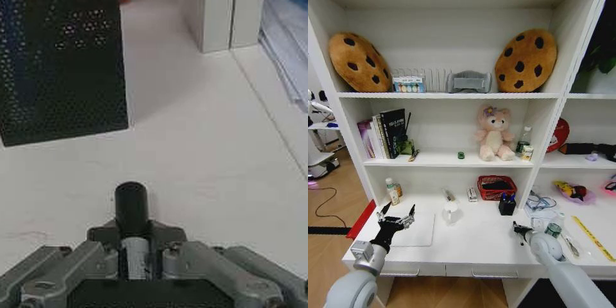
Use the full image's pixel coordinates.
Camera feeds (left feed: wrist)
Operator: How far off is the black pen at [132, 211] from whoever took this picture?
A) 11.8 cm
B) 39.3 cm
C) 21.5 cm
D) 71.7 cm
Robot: C
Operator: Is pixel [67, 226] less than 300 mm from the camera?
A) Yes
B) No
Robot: A
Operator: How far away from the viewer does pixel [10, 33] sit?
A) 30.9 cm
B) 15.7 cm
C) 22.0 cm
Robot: C
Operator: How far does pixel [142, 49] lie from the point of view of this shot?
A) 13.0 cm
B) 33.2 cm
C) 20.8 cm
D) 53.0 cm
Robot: B
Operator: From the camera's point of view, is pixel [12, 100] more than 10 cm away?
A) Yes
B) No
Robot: A
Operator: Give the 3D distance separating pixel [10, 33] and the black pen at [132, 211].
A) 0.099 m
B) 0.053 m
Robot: A
